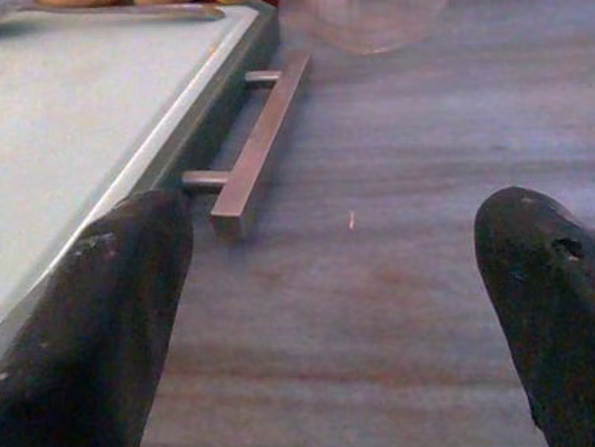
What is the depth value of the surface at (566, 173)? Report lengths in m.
0.198 m.
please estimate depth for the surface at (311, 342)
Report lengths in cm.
15.3 cm.
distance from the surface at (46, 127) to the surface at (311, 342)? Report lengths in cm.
15.2 cm.
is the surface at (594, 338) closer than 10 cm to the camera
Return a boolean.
True
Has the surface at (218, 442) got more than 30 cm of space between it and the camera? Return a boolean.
False
